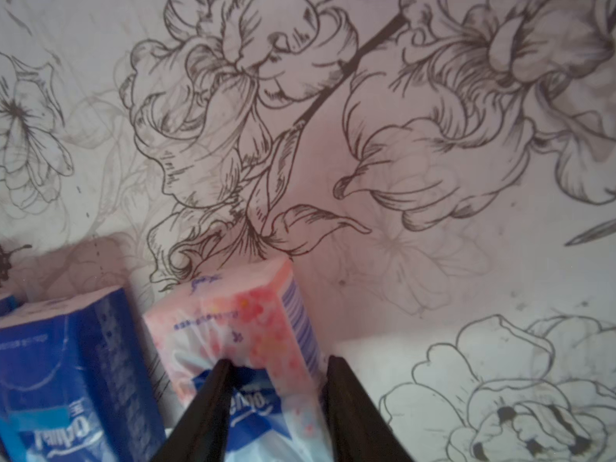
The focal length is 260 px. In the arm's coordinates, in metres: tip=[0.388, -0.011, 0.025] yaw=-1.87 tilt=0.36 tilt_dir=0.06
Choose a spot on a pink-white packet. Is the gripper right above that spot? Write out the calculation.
Pink-white packet: pixel (248, 315)
Spot straight below the gripper: (282, 374)
Gap right in the image ≈ -0.010 m
Gap up in the image ≈ 0.024 m
Image right, in the arm's axes = (cos(yaw), sin(yaw)) = (cos(-1.87), sin(-1.87)) = (-0.295, -0.956)
Image up, in the arm's axes = (-sin(yaw), cos(yaw)) = (0.956, -0.295)
Move = gap right × image right + gap up × image up = -0.010 × (-0.295, -0.956) + 0.024 × (0.956, -0.295) = (0.026, 0.002) m
Goal = tip + move = (0.388, -0.011) + (0.026, 0.002) = (0.414, -0.009) m
Length of the move = √(0.026² + 0.002²) = 0.026 m
Lined up (within 0.02 m)? 0.026 ≥ 0.02, so no
